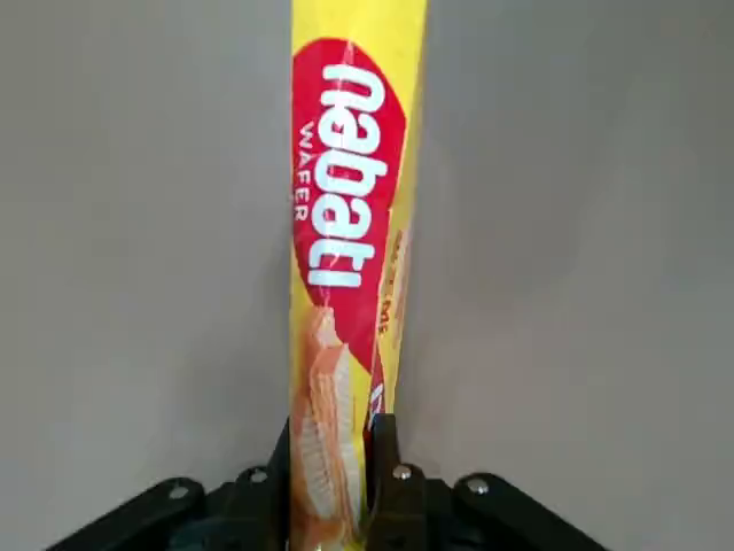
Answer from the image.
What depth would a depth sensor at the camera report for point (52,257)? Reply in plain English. That's 7.7 inches.
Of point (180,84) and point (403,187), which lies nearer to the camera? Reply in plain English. Going with point (403,187).
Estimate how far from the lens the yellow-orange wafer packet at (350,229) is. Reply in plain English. The depth is 4.0 inches.
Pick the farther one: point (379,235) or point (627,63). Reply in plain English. I'd go with point (627,63).
